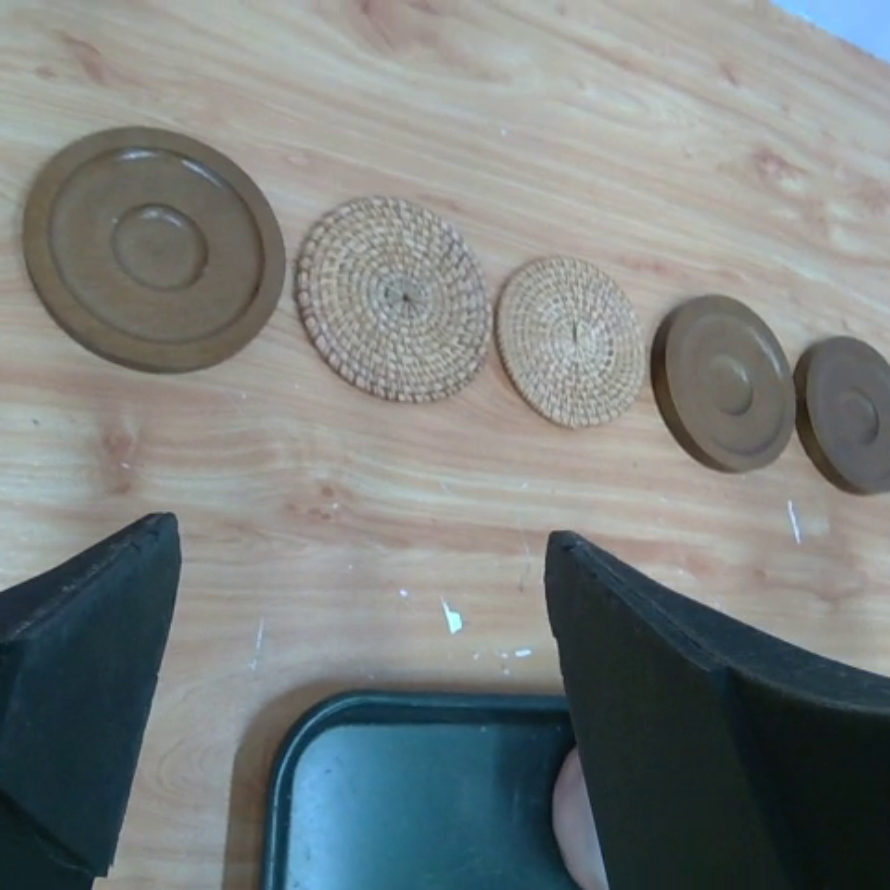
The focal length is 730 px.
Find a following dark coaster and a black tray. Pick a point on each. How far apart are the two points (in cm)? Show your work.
Following dark coaster: at (152, 240), depth: about 31.1 cm
Black tray: at (399, 788), depth: about 31.0 cm
Gap in the image plane: about 25.9 cm
Depth gap = 31.1 - 31.0 = 0.1 cm
Straight-line distance = sqrt(gap in the image plane^2 + depth gap^2) = sqrt(25.9^2 + 0.1^2) = 25.9 cm
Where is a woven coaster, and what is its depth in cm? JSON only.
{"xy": [392, 297], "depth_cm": 35.5}
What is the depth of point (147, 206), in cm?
31.2
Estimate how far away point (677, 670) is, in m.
0.086
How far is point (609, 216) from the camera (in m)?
0.434
